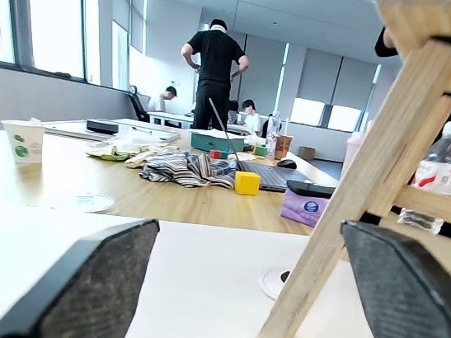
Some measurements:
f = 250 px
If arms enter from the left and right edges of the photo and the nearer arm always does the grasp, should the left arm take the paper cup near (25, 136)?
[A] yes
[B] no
A
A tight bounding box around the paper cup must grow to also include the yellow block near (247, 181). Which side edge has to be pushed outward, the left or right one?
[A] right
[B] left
A
